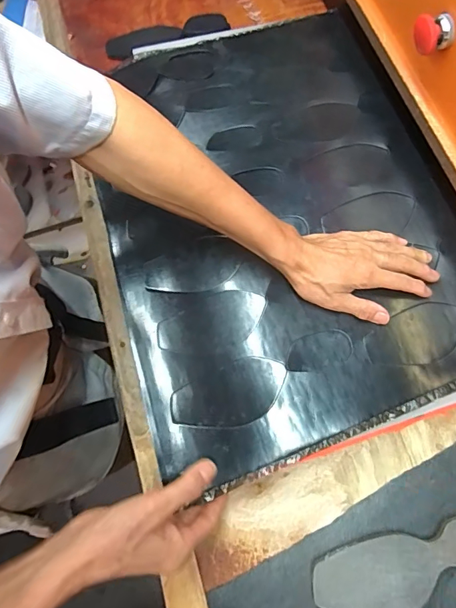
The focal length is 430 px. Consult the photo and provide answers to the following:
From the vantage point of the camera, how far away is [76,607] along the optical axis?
132.9 centimetres

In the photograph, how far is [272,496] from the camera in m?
0.49

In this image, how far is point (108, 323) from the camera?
539mm

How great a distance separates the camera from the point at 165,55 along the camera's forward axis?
2.037 feet

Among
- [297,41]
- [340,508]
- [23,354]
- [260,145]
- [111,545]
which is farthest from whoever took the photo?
[297,41]

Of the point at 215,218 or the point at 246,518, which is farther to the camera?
the point at 246,518

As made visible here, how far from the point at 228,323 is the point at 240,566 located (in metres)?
0.24

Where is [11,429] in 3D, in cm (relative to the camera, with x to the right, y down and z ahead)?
(-15.7, 9.0, 36.9)

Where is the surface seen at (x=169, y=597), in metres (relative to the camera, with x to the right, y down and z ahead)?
(-0.048, 0.276, 0.466)

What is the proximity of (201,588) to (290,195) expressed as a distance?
43.2cm

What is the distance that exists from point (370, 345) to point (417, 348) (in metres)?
0.06

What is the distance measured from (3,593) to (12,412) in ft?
0.42

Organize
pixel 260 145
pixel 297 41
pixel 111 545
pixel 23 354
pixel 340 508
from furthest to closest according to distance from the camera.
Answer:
pixel 297 41 → pixel 260 145 → pixel 340 508 → pixel 23 354 → pixel 111 545

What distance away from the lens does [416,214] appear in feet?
1.66

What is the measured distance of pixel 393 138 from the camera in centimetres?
53.5

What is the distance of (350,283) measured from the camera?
45.4 cm

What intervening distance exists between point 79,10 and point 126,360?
650 millimetres

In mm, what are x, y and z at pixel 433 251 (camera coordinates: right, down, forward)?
(253, -64, 490)

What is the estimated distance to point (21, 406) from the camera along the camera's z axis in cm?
38.9

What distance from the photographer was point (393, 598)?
0.43 metres

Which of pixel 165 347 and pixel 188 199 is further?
pixel 165 347

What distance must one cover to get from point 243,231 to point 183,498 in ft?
0.81

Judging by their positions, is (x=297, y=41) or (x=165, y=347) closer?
(x=165, y=347)
